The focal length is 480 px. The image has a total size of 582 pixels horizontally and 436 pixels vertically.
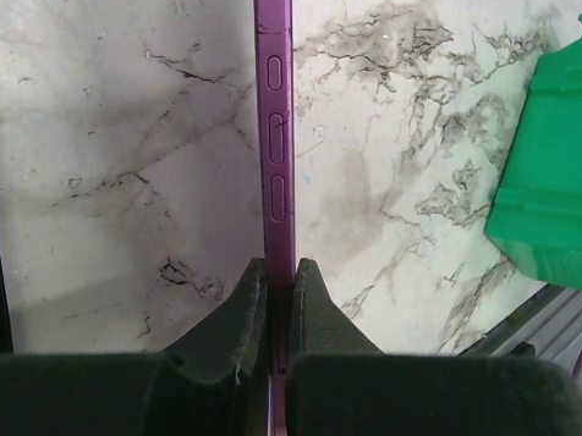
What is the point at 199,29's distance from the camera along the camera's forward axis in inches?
6.38

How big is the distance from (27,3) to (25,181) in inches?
1.88

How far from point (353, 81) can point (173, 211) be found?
0.344 ft

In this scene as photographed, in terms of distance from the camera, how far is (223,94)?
172 mm

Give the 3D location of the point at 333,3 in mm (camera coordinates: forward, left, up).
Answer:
(201, -18, 92)

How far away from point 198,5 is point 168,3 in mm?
11

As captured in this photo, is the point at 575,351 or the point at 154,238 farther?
the point at 575,351

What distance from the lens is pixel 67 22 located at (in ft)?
0.442

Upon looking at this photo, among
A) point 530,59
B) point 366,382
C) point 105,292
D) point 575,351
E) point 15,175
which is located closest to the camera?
point 366,382

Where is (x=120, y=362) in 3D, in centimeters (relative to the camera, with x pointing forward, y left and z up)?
(3.4, 1.2, -1.0)

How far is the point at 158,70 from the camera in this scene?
15.5 centimetres

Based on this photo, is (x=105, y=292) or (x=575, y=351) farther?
(x=575, y=351)

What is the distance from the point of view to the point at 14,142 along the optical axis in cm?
13.1

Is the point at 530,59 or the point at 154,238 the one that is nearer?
the point at 154,238

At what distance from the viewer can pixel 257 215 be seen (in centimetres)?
19.1

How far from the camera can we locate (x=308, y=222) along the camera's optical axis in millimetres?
210

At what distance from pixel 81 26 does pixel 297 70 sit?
0.278ft

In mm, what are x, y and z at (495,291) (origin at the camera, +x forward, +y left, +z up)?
(353, -153, -55)

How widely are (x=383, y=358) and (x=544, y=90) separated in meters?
0.357

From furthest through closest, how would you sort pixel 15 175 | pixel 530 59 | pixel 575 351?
pixel 575 351
pixel 530 59
pixel 15 175

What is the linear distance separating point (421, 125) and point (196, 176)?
0.141 metres

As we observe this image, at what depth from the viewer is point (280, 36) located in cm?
9.7

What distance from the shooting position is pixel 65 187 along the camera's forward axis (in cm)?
14.1
